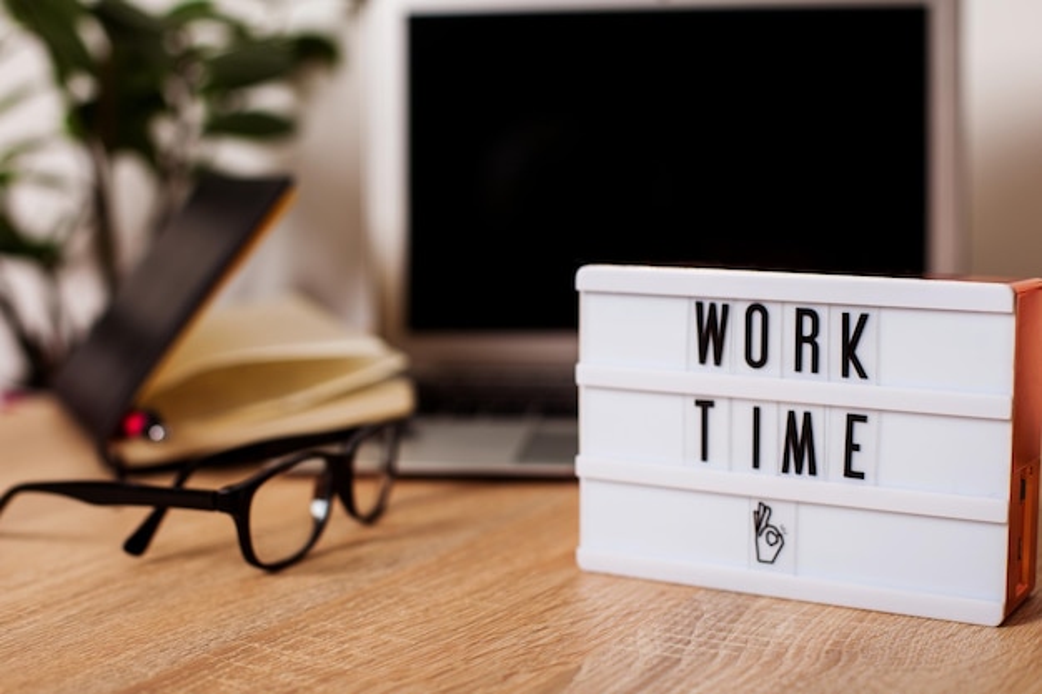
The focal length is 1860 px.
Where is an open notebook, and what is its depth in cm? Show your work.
Position in the image: (220, 347)
Edge pixels: (77, 347), (400, 356)
Apparent size = √((400 − 77)² + (356 − 347)²) = 323 px
Real size ≈ 16.0 cm
Distance = focal length × real size / apparent size = 1860 × 16.0 / 323 = 92.1 cm
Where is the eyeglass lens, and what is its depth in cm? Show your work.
Position in the image: (290, 510)
Edge pixels: (260, 561), (320, 456)
Apparent size = √((320 − 260)² + (561 − 456)²) = 121 px
Real size ≈ 5.2 cm
Distance = focal length × real size / apparent size = 1860 × 5.2 / 121 = 79.9 cm
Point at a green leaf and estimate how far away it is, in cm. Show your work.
Position in the image: (252, 125)
Edge pixels: (207, 125), (295, 127)
Apparent size = √((295 − 207)² + (127 − 125)²) = 88 px
Real size ≈ 5.2 cm
Distance = focal length × real size / apparent size = 1860 × 5.2 / 88 = 109.9 cm
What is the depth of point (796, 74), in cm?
98.1
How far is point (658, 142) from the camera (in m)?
1.00
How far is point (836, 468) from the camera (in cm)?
69.6
